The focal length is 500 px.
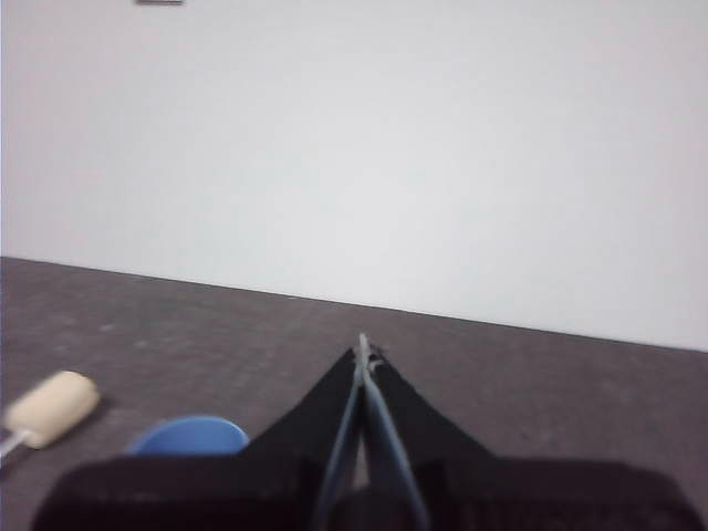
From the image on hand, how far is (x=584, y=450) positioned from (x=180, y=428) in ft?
1.347

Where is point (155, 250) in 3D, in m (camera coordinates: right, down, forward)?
(-0.362, -0.023, 0.872)

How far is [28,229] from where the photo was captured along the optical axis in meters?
0.907

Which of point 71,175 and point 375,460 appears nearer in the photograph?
point 375,460

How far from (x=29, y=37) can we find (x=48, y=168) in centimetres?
20.8

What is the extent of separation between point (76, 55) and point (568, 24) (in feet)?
2.334

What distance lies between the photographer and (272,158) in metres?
0.771

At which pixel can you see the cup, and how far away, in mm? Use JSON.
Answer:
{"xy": [187, 436], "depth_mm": 373}

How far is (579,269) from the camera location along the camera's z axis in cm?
74.0

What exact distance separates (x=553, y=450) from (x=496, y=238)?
321mm

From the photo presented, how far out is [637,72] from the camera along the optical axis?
0.633 m

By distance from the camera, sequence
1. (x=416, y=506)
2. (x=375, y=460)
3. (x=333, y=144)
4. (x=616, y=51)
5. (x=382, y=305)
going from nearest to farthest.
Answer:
1. (x=416, y=506)
2. (x=375, y=460)
3. (x=616, y=51)
4. (x=333, y=144)
5. (x=382, y=305)

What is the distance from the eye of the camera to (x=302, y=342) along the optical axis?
0.713 metres

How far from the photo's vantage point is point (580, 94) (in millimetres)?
655

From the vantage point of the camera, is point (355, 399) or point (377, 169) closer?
point (355, 399)

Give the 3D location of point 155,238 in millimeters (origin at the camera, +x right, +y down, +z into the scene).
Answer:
(-358, -44, 864)

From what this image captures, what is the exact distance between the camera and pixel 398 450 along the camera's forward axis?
0.083 metres

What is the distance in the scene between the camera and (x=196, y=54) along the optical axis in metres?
0.734
